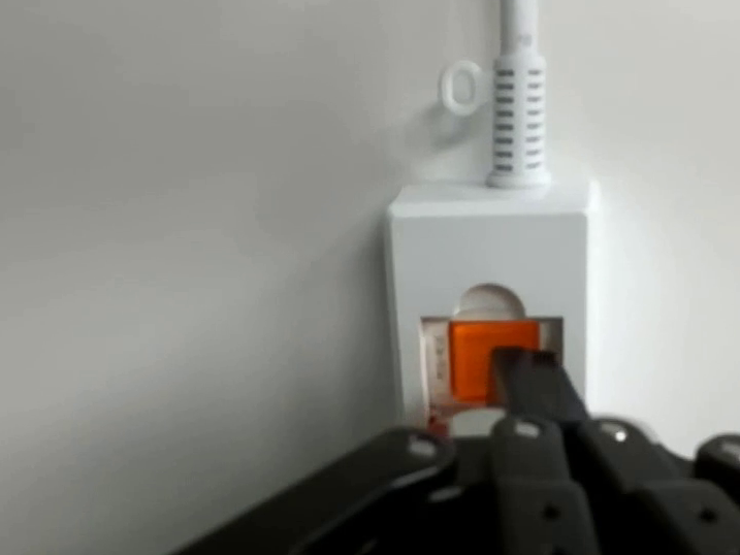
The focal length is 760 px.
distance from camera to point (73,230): 23.9cm
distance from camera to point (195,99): 21.9cm
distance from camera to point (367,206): 21.6cm
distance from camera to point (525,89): 18.8cm
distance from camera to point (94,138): 22.9cm
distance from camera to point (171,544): 26.7cm
